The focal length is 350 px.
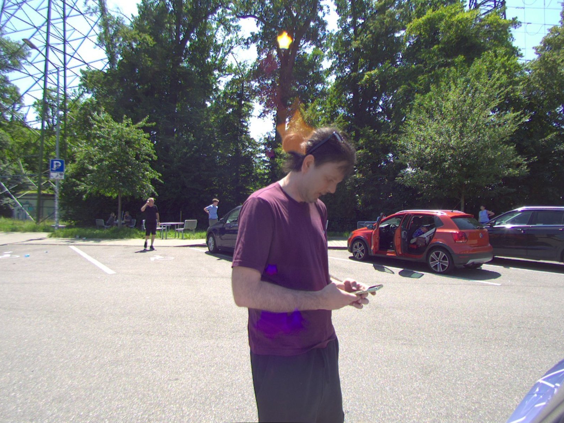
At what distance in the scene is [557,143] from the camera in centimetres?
2022

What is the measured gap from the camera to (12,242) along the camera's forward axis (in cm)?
1379

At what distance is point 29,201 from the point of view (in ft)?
120

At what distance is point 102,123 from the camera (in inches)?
689

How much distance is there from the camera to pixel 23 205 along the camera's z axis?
36.8 metres

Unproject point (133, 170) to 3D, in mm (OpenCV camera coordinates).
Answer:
(-7675, -2040, 17655)

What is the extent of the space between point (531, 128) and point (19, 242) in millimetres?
27874

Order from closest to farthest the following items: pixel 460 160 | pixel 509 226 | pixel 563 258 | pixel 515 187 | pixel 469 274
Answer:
pixel 469 274 < pixel 563 258 < pixel 509 226 < pixel 460 160 < pixel 515 187

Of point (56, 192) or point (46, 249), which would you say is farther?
point (56, 192)

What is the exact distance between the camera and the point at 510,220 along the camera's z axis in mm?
11186

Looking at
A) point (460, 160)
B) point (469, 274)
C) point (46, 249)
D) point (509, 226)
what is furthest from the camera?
point (460, 160)

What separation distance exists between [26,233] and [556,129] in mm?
30918

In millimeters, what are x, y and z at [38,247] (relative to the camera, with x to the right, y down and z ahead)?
(-8987, 1262, 12555)

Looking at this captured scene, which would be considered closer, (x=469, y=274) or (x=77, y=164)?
(x=469, y=274)

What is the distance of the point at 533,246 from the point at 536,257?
0.36 m

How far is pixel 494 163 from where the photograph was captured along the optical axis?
627 inches

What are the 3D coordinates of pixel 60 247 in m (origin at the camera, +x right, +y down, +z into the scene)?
(-8.14, 1.26, 12.54)

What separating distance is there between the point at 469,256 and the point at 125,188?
15.1 meters

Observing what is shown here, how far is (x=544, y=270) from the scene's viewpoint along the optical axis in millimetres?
8864

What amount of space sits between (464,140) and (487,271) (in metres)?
11.3

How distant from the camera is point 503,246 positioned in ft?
32.6

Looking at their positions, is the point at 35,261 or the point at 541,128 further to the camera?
the point at 541,128

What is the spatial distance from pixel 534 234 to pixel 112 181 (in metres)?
17.4
